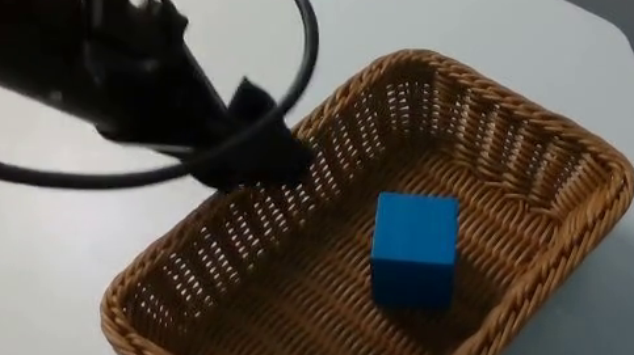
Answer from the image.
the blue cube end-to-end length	7 centimeters
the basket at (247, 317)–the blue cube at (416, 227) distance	12 centimeters
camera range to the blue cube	48 centimeters
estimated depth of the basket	51 centimeters
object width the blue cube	5 centimeters
